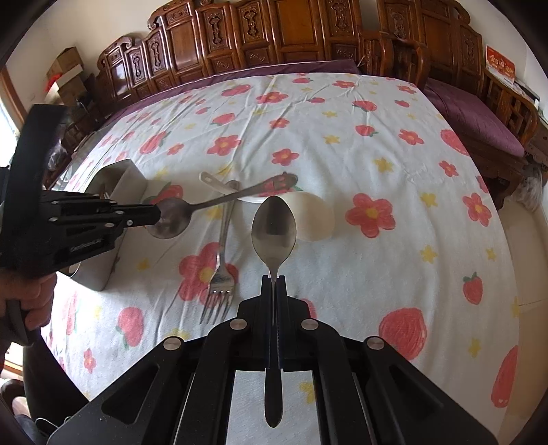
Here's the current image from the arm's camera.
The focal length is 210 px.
Looking at this photo, is the spot at pixel (413, 268) farther from the camera than the spot at pixel (381, 96)?
(A) No
(B) Yes
(A)
Looking at this photo, is the spot at pixel (245, 90) farther from the camera than the spot at pixel (369, 199)?
(A) No
(B) Yes
(B)
Looking at this photo, is the spot at pixel (295, 369) farther from the camera than the spot at pixel (190, 298)?
(A) Yes
(B) No
(B)
For the log: distance between the spot at pixel (295, 369) and the spot at pixel (434, 236)?
(A) 9.7 cm
(B) 20.4 cm
(B)
How far back from the lens is the spot at pixel (434, 236)?
(A) 17.7 cm
(B) 10.3 cm
(C) 6.0 cm
(D) 3.5 cm
(A)
